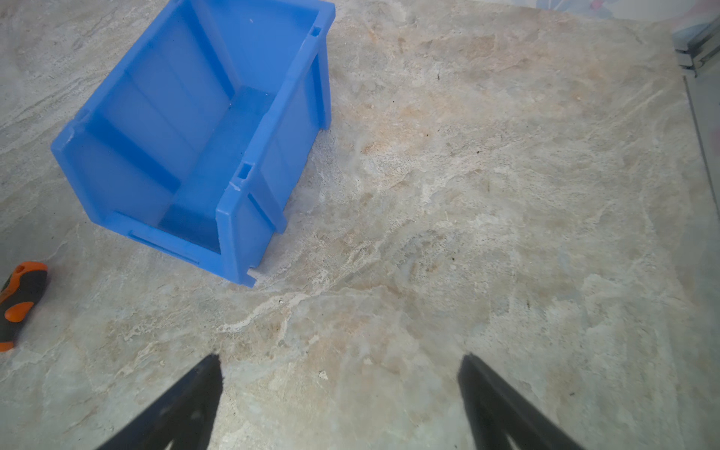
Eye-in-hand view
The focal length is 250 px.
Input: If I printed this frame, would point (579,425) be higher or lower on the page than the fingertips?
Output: In the frame, point (579,425) appears lower than the fingertips.
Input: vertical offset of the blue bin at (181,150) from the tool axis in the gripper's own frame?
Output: You'd move 2.8 centimetres up.
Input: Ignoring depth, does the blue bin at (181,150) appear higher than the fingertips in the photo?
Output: Yes.
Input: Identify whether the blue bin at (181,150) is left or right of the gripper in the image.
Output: It's left for the blue bin at (181,150).
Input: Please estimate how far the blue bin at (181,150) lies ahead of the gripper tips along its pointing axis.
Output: 23.1 centimetres along the approach axis.
